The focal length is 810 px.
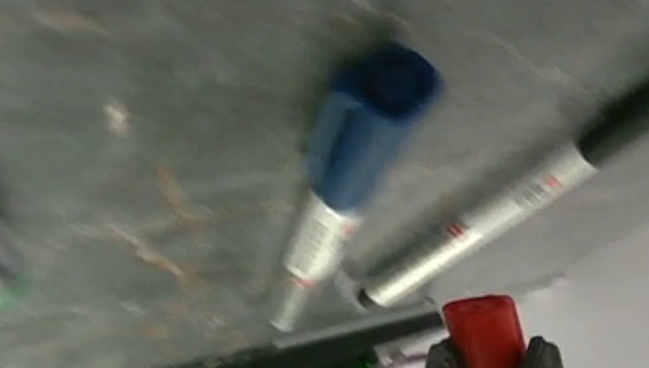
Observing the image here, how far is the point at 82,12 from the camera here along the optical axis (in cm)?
8.7

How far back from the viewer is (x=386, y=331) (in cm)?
41.7

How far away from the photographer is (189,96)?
0.11m

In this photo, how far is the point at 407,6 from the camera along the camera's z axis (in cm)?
11.0

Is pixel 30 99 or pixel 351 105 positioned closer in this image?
pixel 30 99

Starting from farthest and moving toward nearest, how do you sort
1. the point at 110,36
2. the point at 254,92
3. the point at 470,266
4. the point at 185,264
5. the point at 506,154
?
the point at 470,266 > the point at 506,154 > the point at 185,264 > the point at 254,92 > the point at 110,36

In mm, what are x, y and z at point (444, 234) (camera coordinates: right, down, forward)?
(37, 15, 244)

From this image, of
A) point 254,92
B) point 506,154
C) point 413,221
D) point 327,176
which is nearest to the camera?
point 254,92

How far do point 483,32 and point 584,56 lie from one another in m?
0.04

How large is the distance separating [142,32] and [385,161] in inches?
2.04

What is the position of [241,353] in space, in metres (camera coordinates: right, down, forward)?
(-0.030, 0.064, 0.312)

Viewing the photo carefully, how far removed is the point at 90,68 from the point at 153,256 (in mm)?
73

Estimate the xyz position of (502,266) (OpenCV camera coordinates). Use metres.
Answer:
(0.091, 0.042, 0.407)

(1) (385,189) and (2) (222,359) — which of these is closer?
(1) (385,189)

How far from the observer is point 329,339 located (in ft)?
1.22

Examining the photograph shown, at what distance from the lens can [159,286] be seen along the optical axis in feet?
0.60

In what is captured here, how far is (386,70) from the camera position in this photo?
11.9 centimetres

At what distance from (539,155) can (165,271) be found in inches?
4.08

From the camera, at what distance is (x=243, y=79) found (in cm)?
11.3

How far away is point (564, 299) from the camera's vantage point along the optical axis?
0.65m

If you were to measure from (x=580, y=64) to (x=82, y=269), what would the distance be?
10.2 cm

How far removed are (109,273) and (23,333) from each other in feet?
0.09

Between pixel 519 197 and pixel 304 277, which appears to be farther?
pixel 519 197
